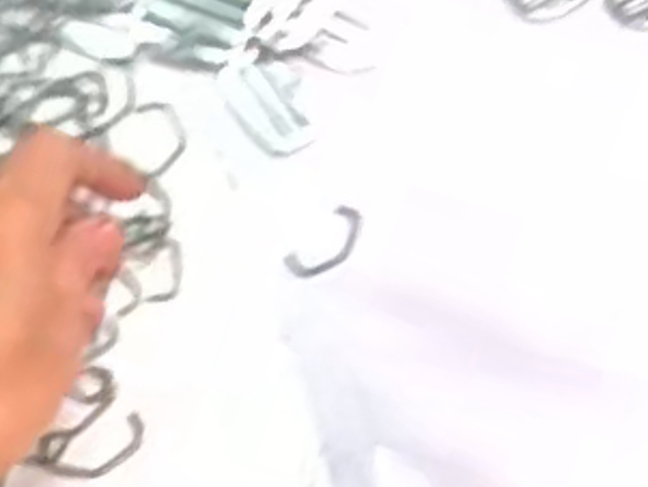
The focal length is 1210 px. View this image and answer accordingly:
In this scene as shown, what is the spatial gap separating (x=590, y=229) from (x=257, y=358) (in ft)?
0.45

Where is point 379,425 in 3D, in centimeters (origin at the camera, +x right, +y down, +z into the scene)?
(2.0, 6.5, 42.7)

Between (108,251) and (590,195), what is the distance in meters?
0.19

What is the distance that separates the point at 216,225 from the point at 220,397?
0.07m

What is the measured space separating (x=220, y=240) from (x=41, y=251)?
11.2cm

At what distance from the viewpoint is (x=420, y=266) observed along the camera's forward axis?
0.45 meters

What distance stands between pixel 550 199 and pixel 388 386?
10.0 centimetres

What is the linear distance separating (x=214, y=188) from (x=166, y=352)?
0.07m

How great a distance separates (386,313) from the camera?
1.458 feet

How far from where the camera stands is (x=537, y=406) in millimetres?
424

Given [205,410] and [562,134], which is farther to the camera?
[562,134]

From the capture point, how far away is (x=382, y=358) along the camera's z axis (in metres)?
0.44

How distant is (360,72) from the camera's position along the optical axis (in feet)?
1.62

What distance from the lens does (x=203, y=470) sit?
425mm

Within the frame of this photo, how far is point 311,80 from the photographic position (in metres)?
0.49

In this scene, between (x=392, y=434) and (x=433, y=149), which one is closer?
(x=392, y=434)

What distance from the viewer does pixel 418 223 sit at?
18.21 inches

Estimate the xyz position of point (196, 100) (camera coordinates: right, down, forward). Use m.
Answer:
(-0.049, -0.055, 0.490)

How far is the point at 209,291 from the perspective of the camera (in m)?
0.45

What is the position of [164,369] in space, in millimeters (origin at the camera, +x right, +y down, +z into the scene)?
(-57, 46, 442)
